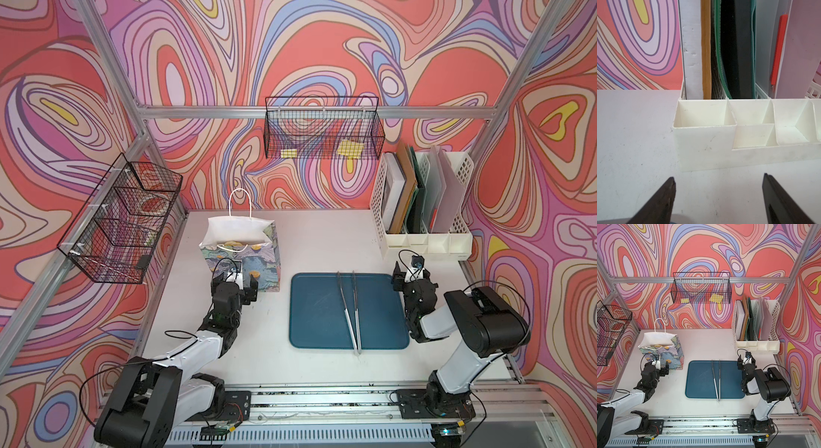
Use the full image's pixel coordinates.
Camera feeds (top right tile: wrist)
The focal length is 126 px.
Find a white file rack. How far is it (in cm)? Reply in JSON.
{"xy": [707, 149], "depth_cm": 18.9}
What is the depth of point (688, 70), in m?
0.26
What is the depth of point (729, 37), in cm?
19.7
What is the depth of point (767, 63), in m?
0.23
